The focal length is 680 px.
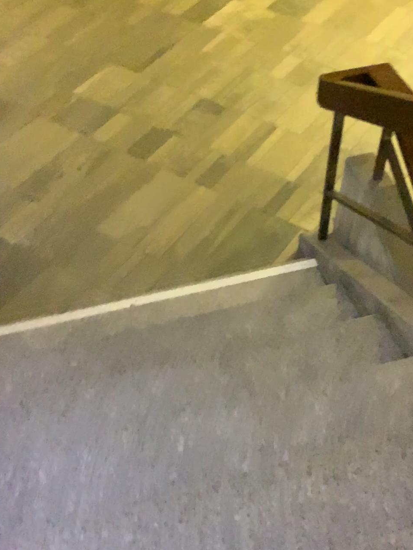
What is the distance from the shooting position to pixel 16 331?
307cm

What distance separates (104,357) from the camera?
2706 mm

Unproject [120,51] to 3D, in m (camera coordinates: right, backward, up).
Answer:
(-0.61, -4.93, 1.58)

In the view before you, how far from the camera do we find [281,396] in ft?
7.48

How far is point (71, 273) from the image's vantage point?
3.41 meters

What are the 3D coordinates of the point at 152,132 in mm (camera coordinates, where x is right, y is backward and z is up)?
(-328, -4233, 873)

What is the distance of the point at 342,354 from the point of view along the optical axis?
2.46m

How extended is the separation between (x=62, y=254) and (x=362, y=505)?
2.22 metres

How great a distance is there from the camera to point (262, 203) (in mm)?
3752

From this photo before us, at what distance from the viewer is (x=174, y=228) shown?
3.64 metres

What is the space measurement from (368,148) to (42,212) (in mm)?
1790

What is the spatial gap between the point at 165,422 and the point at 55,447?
36cm

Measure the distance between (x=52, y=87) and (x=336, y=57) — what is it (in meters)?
1.94

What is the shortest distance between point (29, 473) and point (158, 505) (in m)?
0.46

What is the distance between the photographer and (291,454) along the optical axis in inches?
77.9

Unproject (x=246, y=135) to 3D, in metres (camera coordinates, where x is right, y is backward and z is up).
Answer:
(0.24, -4.18, 0.85)

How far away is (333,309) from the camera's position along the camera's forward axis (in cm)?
279

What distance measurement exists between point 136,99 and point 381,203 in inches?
80.0
